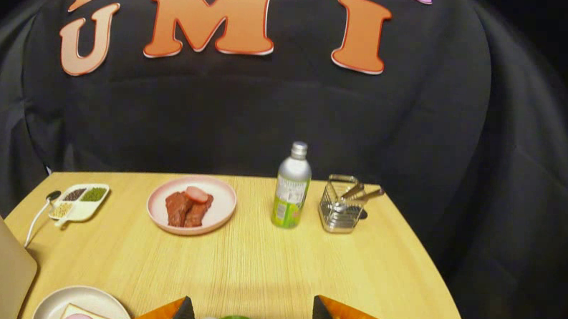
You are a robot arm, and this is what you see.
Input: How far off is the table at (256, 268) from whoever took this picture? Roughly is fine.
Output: 34 centimetres
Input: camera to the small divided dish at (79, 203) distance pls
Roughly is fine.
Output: 41 centimetres
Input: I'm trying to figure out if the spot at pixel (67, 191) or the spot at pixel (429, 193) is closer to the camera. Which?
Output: the spot at pixel (67, 191)
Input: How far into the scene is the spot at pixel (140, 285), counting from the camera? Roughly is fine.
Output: 27 centimetres
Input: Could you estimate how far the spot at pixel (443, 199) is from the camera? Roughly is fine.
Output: 71 centimetres
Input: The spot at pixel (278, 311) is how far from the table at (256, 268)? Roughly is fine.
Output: 10 centimetres
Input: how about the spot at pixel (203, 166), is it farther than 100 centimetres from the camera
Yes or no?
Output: no
